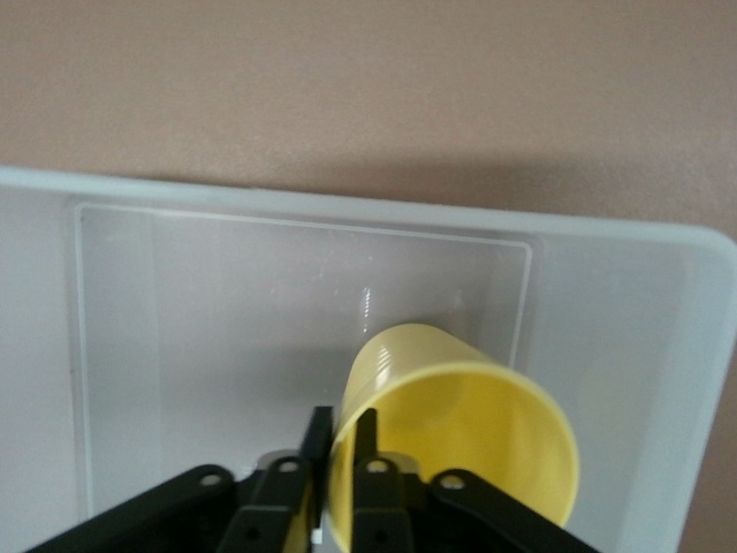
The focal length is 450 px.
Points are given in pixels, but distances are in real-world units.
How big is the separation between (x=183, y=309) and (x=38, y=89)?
0.373ft

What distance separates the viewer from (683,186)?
20.1 centimetres

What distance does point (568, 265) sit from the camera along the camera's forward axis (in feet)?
0.683

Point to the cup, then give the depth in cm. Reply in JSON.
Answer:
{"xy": [461, 445], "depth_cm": 20.4}

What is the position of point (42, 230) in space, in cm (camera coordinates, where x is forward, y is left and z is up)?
(20.2, 15.0, 2.3)

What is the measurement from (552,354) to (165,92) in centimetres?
21.5

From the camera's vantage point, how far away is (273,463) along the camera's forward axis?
120mm

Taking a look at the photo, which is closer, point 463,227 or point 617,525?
point 463,227

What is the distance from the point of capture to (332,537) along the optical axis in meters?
0.232

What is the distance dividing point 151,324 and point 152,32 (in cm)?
13.0

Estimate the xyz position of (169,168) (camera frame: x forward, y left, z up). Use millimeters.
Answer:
(200, 91, 51)

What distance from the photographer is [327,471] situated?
13.5cm

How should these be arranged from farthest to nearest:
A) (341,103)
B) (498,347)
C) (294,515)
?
(498,347) > (341,103) > (294,515)

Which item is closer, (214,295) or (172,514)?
(172,514)

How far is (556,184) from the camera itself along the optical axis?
20.1 cm

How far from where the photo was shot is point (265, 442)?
22.6cm

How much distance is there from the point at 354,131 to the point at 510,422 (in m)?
0.141

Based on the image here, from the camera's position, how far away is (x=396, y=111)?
0.640 ft
